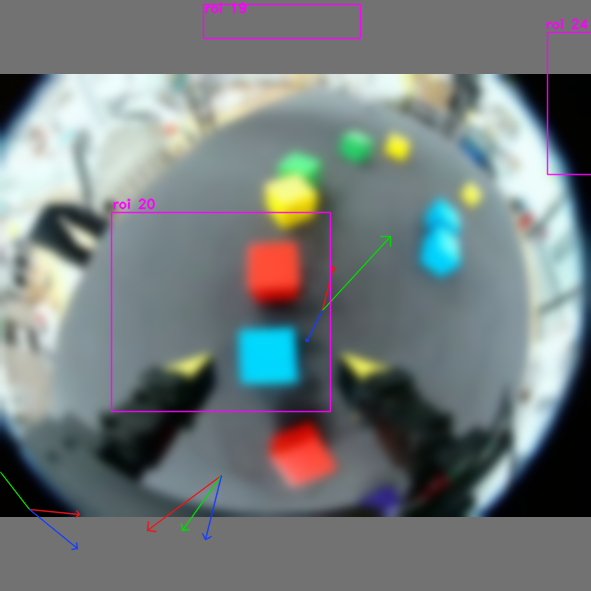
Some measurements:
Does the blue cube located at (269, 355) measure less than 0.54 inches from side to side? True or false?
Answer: false
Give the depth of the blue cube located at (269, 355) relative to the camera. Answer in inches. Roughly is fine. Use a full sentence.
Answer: The picture puts the blue cube located at (269, 355) at a depth of 4 inches.
